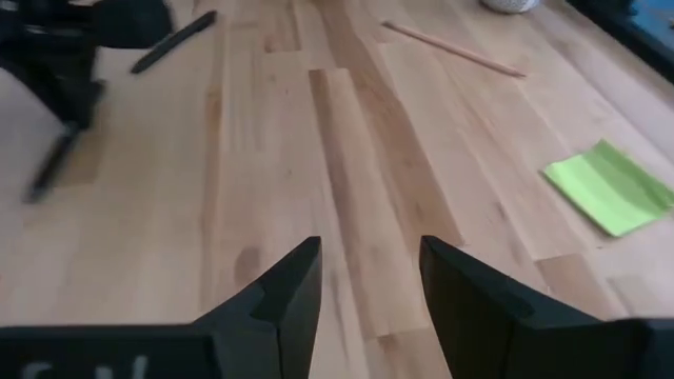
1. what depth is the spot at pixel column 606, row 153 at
12 inches
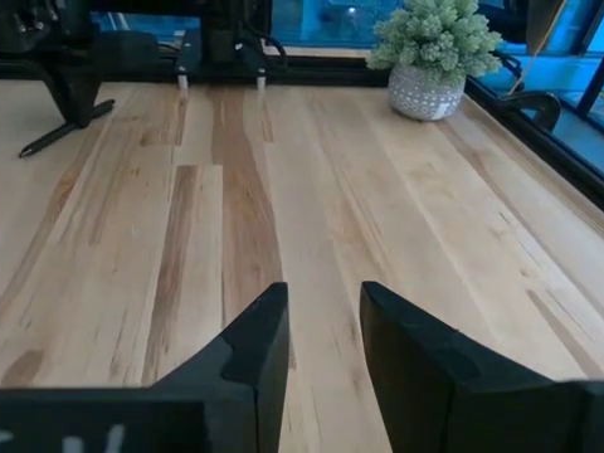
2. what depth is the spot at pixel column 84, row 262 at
11 inches
